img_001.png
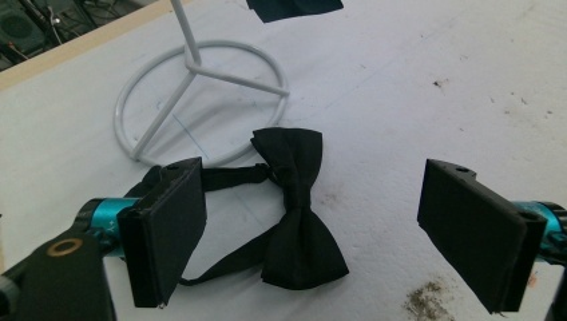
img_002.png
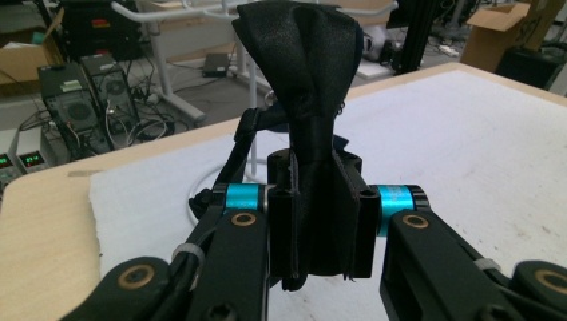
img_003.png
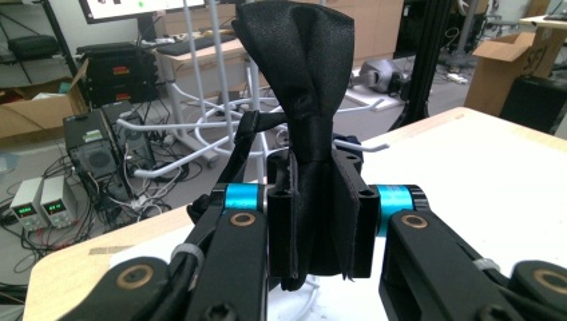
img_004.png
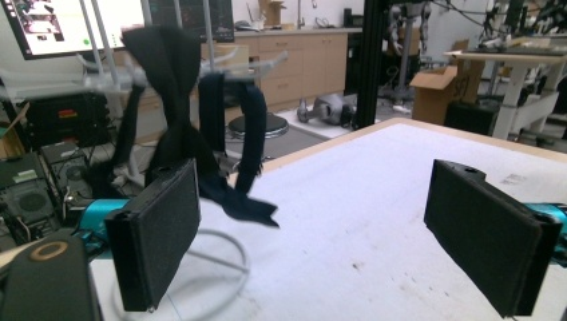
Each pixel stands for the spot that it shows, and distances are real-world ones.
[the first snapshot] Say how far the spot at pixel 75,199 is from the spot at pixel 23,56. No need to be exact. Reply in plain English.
1.27 m or so.

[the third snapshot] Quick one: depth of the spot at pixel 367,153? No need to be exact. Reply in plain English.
Estimated at 0.58 m.

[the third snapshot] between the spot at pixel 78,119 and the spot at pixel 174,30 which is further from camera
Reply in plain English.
That would be the spot at pixel 174,30.

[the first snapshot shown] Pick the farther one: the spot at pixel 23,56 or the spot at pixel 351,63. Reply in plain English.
The spot at pixel 23,56.

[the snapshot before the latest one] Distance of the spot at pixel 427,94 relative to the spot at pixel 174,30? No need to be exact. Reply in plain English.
About 1.76 m, straight-line.

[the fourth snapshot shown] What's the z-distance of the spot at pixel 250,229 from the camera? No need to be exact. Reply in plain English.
The depth is 0.38 m.

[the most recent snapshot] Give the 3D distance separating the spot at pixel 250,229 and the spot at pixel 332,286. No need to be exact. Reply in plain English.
roughly 0.13 m

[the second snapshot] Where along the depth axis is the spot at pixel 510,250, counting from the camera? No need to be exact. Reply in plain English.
The depth is 0.29 m.

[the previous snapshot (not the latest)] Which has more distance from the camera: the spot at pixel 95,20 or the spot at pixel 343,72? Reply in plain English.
That's the spot at pixel 95,20.

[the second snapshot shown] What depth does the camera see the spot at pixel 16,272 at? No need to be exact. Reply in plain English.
The camera is 0.27 m from the spot at pixel 16,272.

